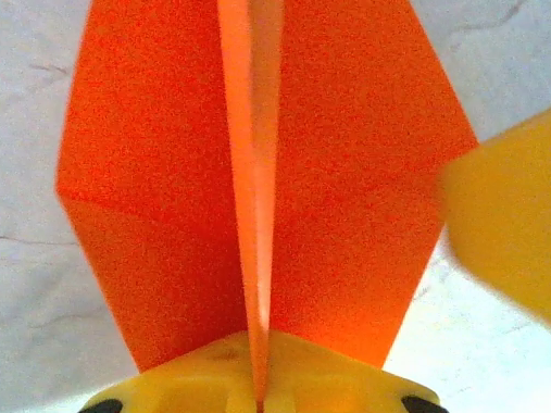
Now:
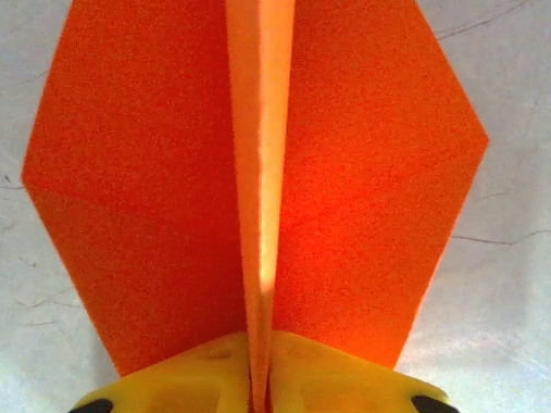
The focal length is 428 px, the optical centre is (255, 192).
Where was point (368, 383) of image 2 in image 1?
on the gripper
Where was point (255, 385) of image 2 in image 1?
on the gripper
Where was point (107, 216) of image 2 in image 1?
moved
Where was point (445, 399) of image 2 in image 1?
on the gripper
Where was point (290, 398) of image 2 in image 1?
on the gripper
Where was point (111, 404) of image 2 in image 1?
on the gripper
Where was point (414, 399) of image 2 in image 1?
on the gripper
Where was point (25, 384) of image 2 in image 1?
out of view
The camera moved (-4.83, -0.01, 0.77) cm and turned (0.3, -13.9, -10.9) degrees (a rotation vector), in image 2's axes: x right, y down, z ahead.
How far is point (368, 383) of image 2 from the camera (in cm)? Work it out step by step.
Same point in image 1: it moves with the camera, so can't triangulate
Estimated depth: about 6.9 cm
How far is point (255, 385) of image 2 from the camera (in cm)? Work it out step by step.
Same point in image 1: it moves with the camera, so can't triangulate
Estimated depth: about 6.7 cm
